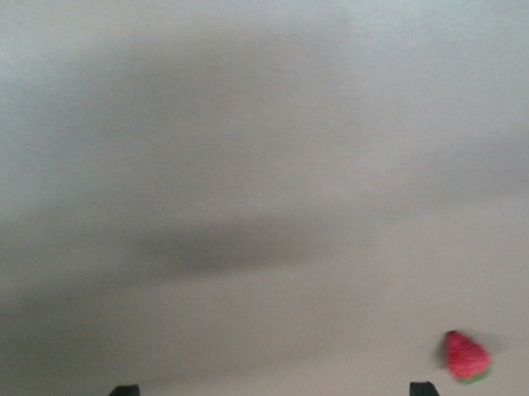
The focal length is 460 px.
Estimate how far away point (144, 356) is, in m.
0.344
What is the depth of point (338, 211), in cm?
30.0
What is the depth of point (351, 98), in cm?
27.0
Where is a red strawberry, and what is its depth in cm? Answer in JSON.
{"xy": [467, 361], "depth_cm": 32.9}
